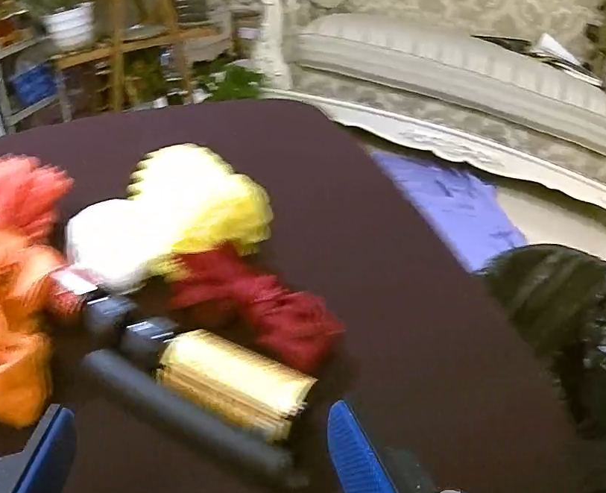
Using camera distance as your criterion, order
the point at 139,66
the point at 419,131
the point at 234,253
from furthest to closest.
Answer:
1. the point at 419,131
2. the point at 139,66
3. the point at 234,253

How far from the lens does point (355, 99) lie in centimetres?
164.4

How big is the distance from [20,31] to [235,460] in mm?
1600

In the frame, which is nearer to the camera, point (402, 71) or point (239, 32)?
point (402, 71)

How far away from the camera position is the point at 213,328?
0.186 metres

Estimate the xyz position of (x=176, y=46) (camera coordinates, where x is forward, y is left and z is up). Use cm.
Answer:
(133.3, 37.4, 65.2)

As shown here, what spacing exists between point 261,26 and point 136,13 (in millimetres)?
495

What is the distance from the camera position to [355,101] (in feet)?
5.414

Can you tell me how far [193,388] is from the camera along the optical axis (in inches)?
5.84

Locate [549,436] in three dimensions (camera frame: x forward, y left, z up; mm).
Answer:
(159, -108, -73)

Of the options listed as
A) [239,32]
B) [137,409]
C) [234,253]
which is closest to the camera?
[137,409]

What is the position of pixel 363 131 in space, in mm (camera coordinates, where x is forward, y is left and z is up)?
(1829, -258, 467)

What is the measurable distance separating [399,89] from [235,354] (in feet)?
5.175

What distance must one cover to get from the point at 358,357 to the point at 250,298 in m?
0.052

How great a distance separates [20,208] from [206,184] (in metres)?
0.103

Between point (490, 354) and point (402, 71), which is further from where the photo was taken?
point (402, 71)

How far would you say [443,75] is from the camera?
4.740 ft

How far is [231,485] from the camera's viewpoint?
13.5 centimetres

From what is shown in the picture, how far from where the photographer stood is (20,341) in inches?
5.50

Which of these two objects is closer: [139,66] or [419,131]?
[139,66]

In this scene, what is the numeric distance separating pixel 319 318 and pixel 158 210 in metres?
0.086

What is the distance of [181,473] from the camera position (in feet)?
0.447

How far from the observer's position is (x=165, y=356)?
153 millimetres
